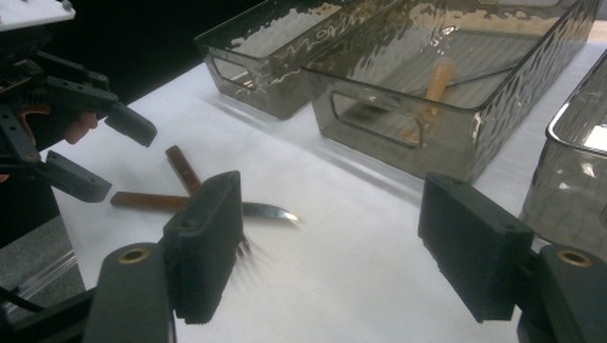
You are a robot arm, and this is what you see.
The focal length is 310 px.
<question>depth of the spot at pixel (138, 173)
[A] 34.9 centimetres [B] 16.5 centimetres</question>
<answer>[A]</answer>
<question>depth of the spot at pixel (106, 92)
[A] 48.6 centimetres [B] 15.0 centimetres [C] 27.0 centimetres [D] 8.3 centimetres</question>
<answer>[C]</answer>
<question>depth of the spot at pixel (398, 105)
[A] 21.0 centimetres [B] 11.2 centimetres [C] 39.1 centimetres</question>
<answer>[A]</answer>
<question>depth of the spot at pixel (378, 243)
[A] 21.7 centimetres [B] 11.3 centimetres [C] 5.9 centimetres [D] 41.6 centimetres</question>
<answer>[A]</answer>
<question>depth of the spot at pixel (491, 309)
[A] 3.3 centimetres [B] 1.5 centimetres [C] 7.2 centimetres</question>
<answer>[C]</answer>
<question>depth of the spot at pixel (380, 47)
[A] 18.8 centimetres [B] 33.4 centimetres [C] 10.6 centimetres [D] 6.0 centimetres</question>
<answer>[B]</answer>
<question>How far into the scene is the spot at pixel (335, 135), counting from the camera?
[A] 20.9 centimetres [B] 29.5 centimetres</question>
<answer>[B]</answer>
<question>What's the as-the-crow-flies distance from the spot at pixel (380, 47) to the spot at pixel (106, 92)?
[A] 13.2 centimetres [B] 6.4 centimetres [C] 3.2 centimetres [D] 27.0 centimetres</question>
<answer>[D]</answer>
